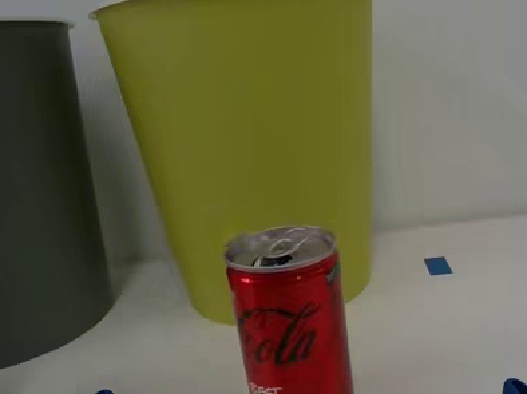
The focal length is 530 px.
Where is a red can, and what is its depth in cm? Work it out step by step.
Location: (292, 341)
Edges: (241, 349), (346, 337)
Span in the image = √((346 − 241)² + (349 − 337)²) = 106 px
True span ≈ 4.9 cm
Distance from the camera = focal length × true span ÷ span in the image = 530 × 4.9 ÷ 106 = 24.5 cm
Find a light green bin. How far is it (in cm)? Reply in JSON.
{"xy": [246, 136], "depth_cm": 33.1}
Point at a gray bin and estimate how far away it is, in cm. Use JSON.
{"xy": [35, 195], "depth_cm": 35.9}
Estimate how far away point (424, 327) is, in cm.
36.1
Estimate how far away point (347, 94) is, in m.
0.348
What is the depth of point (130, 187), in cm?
52.9
